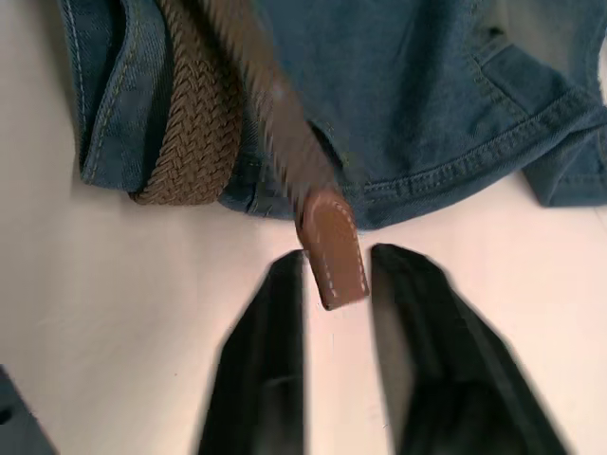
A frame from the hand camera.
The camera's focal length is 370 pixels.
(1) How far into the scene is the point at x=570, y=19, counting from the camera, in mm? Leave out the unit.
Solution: 307
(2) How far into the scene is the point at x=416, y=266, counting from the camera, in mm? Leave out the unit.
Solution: 79
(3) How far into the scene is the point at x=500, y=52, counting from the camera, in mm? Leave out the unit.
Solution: 237
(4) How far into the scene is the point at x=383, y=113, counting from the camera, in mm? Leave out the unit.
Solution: 211
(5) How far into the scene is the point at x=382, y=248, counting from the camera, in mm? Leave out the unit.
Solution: 87
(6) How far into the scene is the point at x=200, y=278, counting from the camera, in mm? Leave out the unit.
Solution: 162
